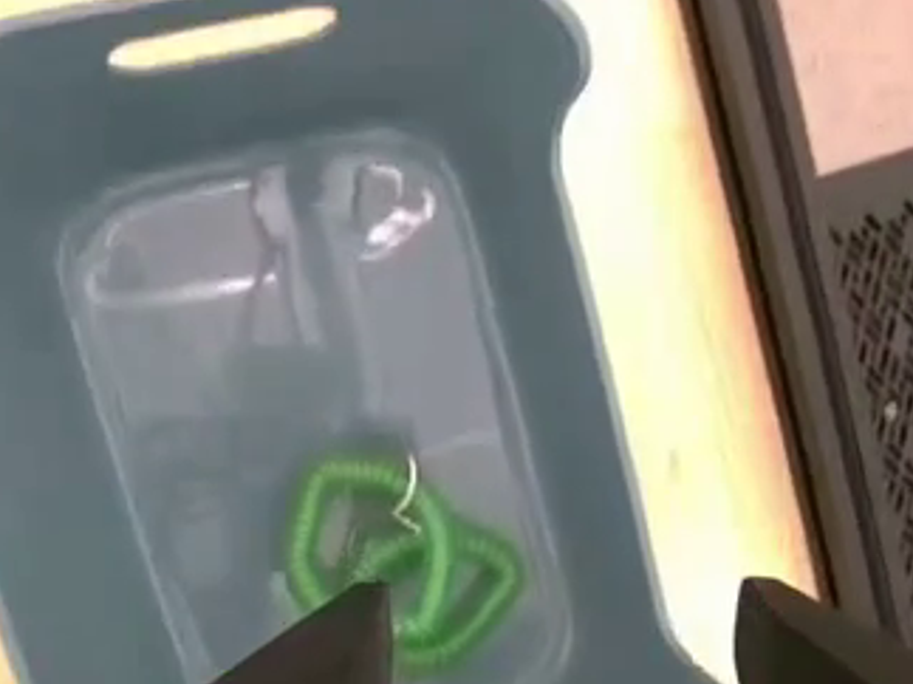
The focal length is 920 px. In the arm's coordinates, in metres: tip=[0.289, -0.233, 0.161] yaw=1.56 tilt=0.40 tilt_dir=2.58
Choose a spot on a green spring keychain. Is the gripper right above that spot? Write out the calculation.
Green spring keychain: pixel (439, 552)
Spot straight below the gripper: (388, 515)
Error right in the picture ≈ 0.014 m
Error up in the picture ≈ -0.010 m
Picture right, in the arm's axes = (cos(yaw), sin(yaw)) = (cos(1.56), sin(1.56)) = (0.011, 1.000)
Picture up, in the arm's axes = (-sin(yaw), cos(yaw)) = (-1.000, 0.011)
Move = error right × picture right + error up × picture up = 0.014 × (0.011, 1.000) + (-0.010) × (-1.000, 0.011) = (0.010, 0.014) m
New position = tip + move = (0.289, -0.233) + (0.010, 0.014) = (0.299, -0.219) m
Length of the move = √(0.010² + 0.014²) = 0.017 m
Lined up (within 0.02 m)? 0.017 < 0.02, so yes
